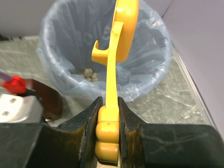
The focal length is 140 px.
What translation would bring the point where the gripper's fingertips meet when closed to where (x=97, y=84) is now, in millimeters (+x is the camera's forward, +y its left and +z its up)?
(76, 24, 17)

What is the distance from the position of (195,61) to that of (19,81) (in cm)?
63.0

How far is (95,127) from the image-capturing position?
10.2 cm

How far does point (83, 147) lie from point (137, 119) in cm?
3.9

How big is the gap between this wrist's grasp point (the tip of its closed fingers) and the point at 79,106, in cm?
34.6

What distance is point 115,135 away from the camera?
0.091m

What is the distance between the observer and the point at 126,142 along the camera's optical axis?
6.3cm

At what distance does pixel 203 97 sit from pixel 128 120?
2.016 feet

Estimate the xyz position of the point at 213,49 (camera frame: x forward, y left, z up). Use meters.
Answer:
(0.497, -0.363, 0.125)

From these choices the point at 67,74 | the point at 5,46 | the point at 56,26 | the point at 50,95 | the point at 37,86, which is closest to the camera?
the point at 67,74

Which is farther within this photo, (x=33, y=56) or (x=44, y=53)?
(x=33, y=56)

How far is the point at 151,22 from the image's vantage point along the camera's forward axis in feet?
0.997

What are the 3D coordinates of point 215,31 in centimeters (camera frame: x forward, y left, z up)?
(48.0, -35.6, 18.1)

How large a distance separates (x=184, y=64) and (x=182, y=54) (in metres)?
0.051

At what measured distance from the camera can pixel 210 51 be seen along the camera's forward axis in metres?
0.511

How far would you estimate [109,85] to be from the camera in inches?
5.00

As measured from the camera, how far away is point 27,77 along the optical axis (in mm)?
468

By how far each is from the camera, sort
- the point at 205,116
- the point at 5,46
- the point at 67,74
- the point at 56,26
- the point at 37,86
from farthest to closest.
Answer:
the point at 205,116, the point at 5,46, the point at 37,86, the point at 56,26, the point at 67,74

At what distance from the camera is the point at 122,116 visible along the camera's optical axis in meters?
0.099

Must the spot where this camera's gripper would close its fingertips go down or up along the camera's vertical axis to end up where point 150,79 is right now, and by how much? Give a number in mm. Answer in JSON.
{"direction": "up", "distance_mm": 25}

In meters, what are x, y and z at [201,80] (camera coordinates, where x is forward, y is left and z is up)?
(0.573, -0.365, 0.011)

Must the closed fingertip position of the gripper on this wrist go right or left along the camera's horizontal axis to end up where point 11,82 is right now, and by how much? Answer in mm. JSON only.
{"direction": "left", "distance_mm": 115}

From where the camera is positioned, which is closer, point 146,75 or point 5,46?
point 146,75

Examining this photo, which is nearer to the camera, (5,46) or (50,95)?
(50,95)

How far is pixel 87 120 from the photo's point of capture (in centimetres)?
8.9

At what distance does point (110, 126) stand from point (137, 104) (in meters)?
0.435

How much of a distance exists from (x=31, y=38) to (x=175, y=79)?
0.618 metres
